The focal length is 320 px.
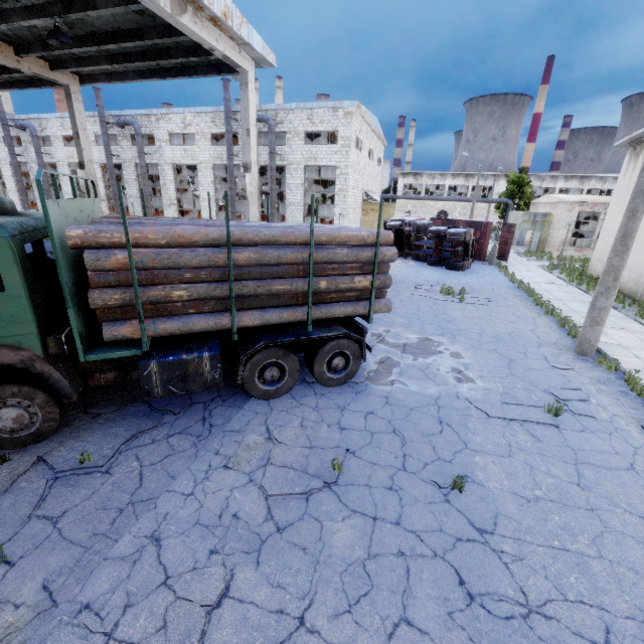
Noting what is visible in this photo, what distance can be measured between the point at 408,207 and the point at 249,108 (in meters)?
59.2

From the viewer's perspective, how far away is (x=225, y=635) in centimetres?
326

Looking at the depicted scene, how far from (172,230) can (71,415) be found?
4.36 meters

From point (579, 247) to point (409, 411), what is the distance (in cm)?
3349

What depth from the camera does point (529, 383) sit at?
8.23 m

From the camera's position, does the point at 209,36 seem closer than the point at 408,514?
No

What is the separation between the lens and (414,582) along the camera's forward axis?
12.4ft

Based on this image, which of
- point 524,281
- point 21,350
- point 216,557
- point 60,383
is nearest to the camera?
point 216,557

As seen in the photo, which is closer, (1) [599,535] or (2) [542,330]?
(1) [599,535]

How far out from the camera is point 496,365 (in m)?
9.09

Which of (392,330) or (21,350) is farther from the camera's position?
(392,330)

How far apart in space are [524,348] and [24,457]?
12.5 meters

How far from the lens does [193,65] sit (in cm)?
1023

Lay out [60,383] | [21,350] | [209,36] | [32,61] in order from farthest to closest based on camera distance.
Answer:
[32,61] > [209,36] > [60,383] > [21,350]

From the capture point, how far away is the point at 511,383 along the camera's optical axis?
26.9 feet

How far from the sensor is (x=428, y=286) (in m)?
17.7

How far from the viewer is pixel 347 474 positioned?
5250 mm

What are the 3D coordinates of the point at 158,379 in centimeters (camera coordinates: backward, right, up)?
(-576, -293, -104)

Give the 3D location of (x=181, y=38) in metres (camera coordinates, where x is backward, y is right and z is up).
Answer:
(-8.22, -3.58, 7.23)

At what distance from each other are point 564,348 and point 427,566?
9.43 meters

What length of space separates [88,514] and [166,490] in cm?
98

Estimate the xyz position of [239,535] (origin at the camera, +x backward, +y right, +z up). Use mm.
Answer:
(-4223, -1075, -2804)

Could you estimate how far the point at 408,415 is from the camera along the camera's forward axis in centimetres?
680
